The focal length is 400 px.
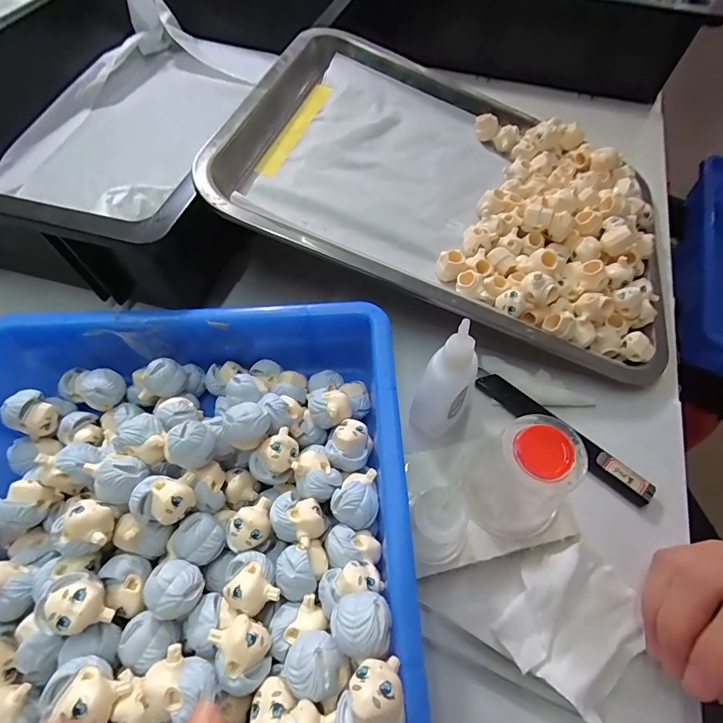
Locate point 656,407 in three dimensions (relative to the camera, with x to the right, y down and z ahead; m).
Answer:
(0.206, 0.033, 0.280)

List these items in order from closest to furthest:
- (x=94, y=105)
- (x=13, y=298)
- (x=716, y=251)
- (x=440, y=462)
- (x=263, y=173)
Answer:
(x=440, y=462), (x=263, y=173), (x=13, y=298), (x=94, y=105), (x=716, y=251)

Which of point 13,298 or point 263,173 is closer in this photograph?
point 263,173

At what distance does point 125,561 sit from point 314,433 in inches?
4.42

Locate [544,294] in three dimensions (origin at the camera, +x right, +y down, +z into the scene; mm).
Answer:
(122, -44, 270)

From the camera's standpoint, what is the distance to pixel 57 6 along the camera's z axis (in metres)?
0.50

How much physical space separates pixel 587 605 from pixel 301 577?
0.16m

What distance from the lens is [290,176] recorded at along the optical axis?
304mm

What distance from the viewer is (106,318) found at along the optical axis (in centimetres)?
24.5

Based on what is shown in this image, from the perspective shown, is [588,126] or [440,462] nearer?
[440,462]

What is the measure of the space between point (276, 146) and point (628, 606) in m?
0.38

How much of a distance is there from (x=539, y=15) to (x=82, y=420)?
0.63 m

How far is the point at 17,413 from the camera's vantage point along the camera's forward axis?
0.751ft

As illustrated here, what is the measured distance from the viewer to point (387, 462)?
20.0cm

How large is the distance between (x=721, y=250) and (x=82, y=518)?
0.78m

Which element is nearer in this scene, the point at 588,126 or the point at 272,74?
the point at 272,74

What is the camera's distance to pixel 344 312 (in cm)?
24.7

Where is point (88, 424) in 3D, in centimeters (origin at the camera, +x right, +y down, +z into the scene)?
(-17.2, 4.0, 25.4)

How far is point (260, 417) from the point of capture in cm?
21.1

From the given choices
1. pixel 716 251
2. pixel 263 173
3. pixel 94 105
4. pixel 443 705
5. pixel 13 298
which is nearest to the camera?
pixel 443 705

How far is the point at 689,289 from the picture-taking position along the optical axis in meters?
0.51

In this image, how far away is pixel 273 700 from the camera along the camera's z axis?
0.16 m

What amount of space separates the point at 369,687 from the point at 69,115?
61.5cm
